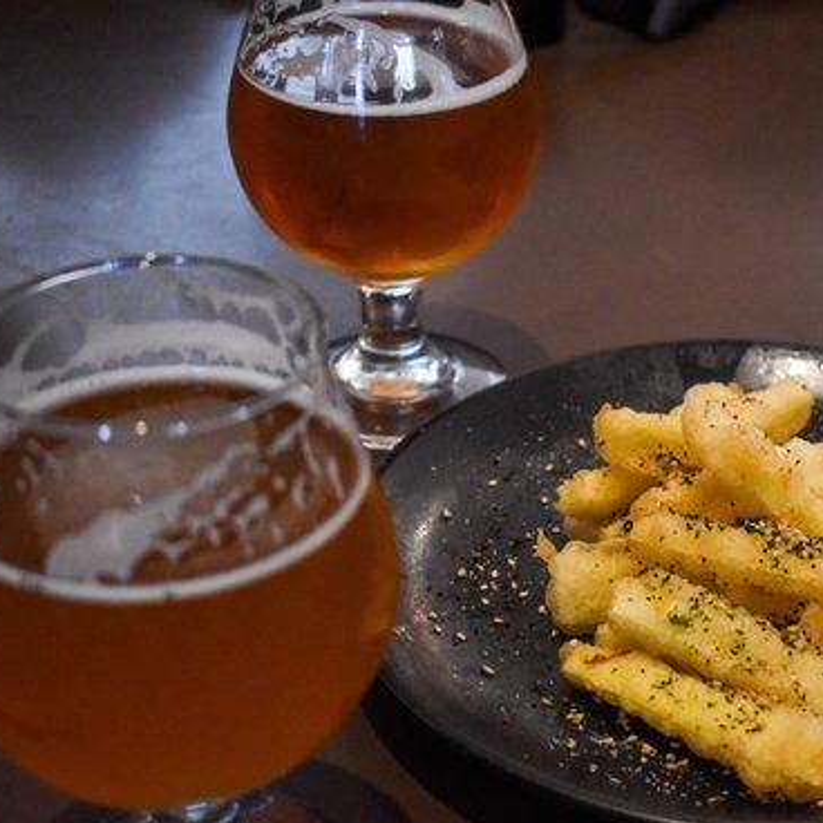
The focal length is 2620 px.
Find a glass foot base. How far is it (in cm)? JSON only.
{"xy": [408, 385], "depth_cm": 89.1}
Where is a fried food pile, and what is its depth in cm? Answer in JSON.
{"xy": [748, 587], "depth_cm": 72.4}
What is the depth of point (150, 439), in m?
0.57
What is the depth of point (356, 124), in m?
0.81
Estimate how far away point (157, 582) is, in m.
0.58
